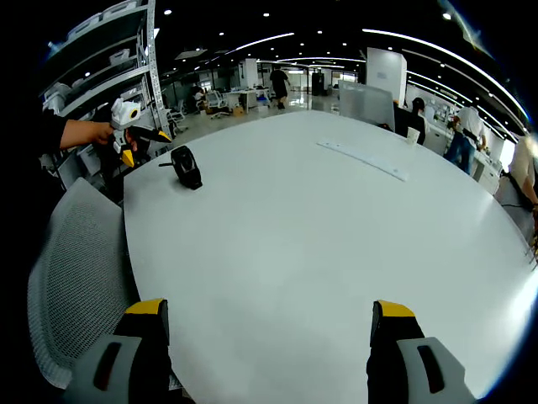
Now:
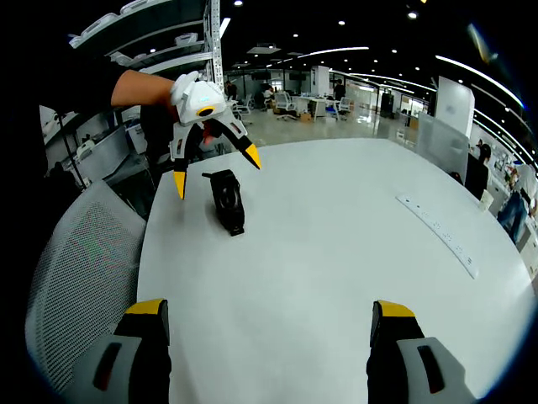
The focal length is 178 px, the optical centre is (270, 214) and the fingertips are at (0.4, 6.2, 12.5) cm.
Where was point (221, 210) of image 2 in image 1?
[183, 175]
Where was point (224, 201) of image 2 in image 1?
[184, 164]
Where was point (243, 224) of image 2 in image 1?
[201, 180]
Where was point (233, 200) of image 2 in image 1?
[190, 163]
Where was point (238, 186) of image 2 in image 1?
[192, 156]
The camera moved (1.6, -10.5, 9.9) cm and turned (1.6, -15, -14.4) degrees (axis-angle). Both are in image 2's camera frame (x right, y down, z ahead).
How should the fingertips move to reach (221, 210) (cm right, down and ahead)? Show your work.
Match in image 1: (183, 175)
Lens distortion: too large to triangulate
Depth ≈ 29.8 cm
Right of the camera ≈ -8.5 cm
Down from the camera ≈ -0.7 cm
Offset = (right, down, depth) - fingertips = (-8.5, -0.7, 29.8) - (0.4, 6.2, 12.5) = (-8.9, -6.9, 17.3) cm
Between the fingers? no
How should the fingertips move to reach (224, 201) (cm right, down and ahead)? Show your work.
Match in image 1: (184, 164)
Lens distortion: too large to triangulate
Depth ≈ 29.6 cm
Right of the camera ≈ -7.8 cm
Down from the camera ≈ -2.2 cm
Offset = (right, down, depth) - fingertips = (-7.8, -2.2, 29.6) - (0.4, 6.2, 12.5) = (-8.2, -8.4, 17.1) cm
Between the fingers? no
